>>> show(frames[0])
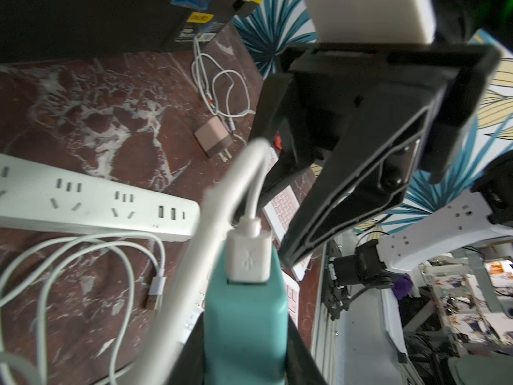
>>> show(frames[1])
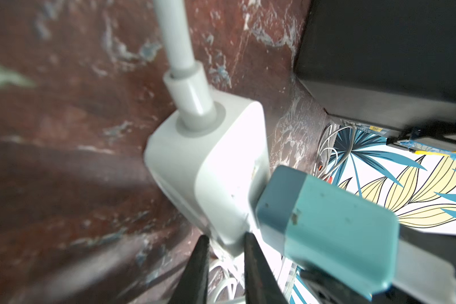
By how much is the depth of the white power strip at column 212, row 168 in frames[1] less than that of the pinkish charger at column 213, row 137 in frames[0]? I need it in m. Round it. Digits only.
0.26
